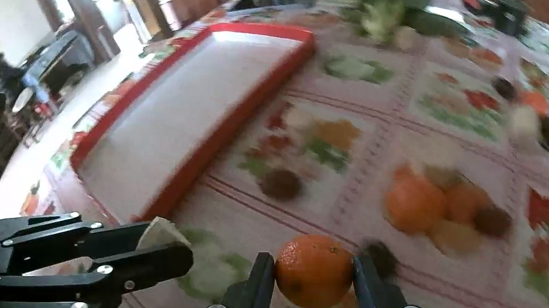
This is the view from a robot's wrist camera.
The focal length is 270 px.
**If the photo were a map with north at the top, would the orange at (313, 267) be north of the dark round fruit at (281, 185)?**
no

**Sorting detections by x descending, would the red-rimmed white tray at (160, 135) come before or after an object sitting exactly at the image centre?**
after

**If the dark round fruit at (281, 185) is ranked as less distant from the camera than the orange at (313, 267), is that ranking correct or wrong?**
wrong

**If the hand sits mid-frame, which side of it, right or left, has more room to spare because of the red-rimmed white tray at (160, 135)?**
right

